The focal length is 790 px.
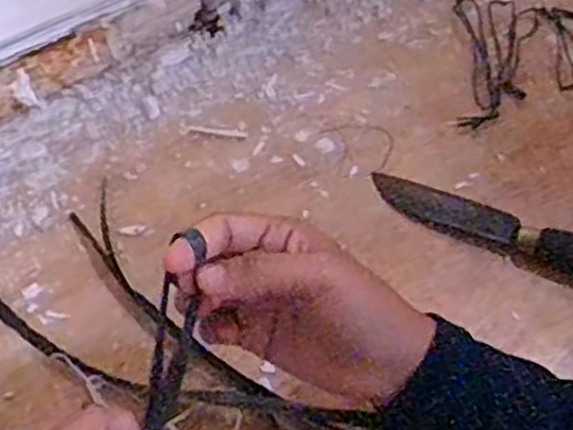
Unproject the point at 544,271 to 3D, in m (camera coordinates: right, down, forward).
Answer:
(0.169, 0.037, 0.509)

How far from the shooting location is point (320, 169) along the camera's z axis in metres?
0.562

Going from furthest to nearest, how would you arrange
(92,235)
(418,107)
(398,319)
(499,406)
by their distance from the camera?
(418,107), (92,235), (499,406), (398,319)

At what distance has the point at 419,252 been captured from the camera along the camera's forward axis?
1.703ft

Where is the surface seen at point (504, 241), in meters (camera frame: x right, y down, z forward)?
(0.144, 0.017, 0.516)

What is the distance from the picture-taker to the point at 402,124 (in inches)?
23.22

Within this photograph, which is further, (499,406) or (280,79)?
(280,79)

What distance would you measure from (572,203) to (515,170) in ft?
0.153

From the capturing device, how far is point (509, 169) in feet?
1.865

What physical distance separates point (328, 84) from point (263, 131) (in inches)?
2.79

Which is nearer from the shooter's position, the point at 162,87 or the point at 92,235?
the point at 92,235

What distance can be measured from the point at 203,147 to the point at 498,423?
0.283m

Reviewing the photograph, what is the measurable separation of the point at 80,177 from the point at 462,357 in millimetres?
291

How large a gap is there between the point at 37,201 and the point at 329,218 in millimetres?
198

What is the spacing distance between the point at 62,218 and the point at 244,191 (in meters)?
0.123

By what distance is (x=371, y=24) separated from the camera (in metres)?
0.657

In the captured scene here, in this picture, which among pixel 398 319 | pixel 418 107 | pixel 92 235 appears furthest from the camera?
pixel 418 107

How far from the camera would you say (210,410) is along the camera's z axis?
452mm

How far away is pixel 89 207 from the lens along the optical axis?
537mm

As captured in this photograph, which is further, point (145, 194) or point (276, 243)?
point (145, 194)

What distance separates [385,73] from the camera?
622 mm

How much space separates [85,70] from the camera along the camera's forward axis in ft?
1.952

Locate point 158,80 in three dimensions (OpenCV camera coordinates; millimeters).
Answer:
(-98, -103, 608)
